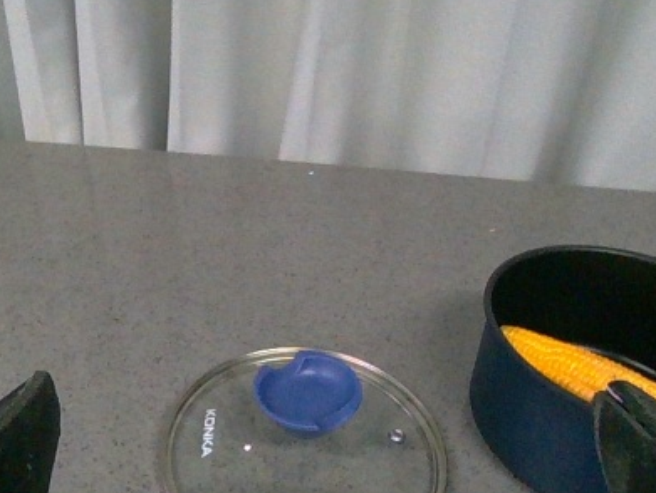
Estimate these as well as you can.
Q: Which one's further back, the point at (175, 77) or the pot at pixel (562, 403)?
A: the point at (175, 77)
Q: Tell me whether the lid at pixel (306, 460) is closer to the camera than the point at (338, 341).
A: yes
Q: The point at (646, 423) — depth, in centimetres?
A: 9.2 centimetres
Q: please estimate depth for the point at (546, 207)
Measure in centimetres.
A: 70.6 centimetres
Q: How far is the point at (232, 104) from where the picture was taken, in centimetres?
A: 73.3 centimetres
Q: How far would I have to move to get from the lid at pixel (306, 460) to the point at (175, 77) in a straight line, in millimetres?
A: 449 millimetres
